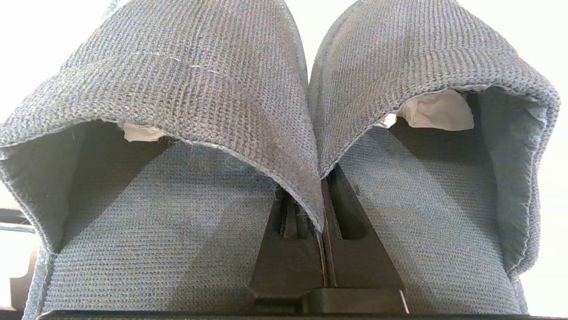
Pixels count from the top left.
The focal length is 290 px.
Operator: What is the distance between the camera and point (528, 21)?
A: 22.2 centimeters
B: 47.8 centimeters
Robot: B
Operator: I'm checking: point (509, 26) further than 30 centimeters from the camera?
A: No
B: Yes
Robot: B
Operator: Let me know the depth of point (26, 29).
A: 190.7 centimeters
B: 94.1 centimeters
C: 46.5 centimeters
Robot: C
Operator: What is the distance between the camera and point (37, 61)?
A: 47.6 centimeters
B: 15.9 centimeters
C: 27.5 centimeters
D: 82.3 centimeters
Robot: A
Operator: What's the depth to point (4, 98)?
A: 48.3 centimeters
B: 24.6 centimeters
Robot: A
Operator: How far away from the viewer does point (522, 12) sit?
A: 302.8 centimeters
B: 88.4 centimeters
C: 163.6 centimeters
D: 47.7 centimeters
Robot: D
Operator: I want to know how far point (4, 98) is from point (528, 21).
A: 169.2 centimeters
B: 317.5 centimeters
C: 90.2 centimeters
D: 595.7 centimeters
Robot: C
